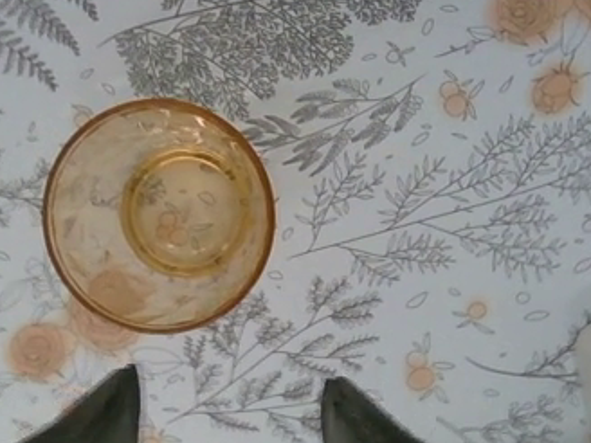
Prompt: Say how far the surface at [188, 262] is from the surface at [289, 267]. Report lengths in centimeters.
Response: They're about 4.9 cm apart.

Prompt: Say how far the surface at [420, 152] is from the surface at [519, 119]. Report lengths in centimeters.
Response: They're about 4.8 cm apart.

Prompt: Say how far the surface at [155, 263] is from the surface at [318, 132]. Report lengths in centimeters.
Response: They're about 9.9 cm apart.

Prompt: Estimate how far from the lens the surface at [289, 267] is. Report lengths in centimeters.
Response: The depth is 34.2 cm.

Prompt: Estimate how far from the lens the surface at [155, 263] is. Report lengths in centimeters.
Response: Approximately 33.6 cm.

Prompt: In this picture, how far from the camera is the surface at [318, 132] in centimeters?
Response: It's 34.0 cm away.

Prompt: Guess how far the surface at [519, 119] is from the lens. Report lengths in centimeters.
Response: Roughly 34.4 cm.

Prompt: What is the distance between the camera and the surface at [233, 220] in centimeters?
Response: Approximately 33.9 cm.

